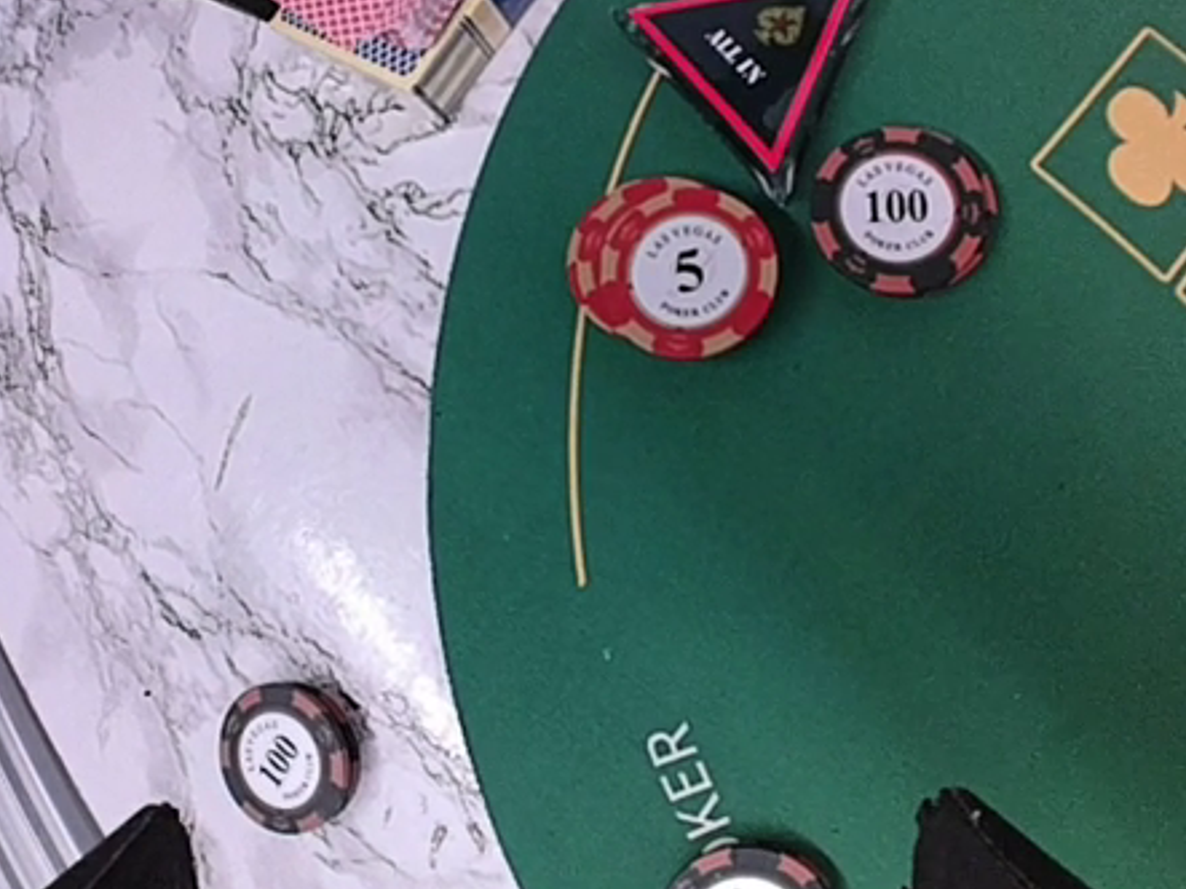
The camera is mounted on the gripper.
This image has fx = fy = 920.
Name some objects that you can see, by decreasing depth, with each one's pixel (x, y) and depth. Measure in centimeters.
- black poker chip: [287, 751], 21.8 cm
- red poker chip: [582, 258], 21.5 cm
- red poker chip: [686, 271], 20.3 cm
- black poker chip: [895, 210], 19.2 cm

